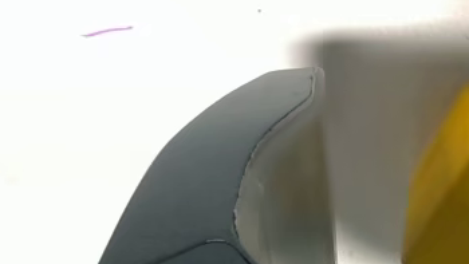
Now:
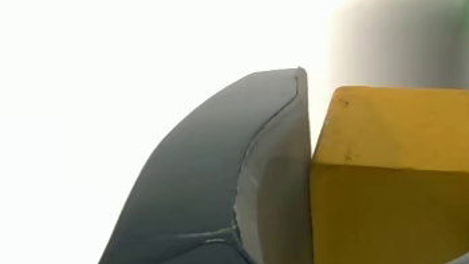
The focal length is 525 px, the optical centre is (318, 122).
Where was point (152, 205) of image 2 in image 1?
on the gripper
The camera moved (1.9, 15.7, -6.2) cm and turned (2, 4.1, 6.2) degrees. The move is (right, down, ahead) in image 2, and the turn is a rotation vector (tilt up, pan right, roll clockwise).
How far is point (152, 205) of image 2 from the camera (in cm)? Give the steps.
In image 1: it moves with the camera, so can't triangulate
Estimated depth: about 8.2 cm
